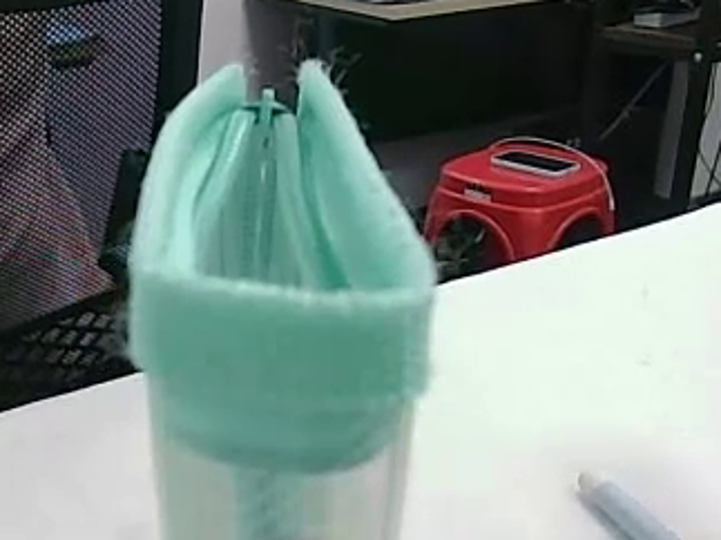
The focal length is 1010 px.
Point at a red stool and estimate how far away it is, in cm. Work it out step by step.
Position in the image: (512, 201)
Endpoints: (426, 224), (605, 175)
Apparent size = √((605 - 426)² + (224 - 175)²) = 186 px
Real size ≈ 42.3 cm
Distance = focal length · real size / apparent size = 1010 · 42.3 / 186 = 229.7 cm
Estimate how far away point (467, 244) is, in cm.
245.6
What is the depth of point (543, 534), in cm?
41.2
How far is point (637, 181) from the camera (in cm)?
259.8
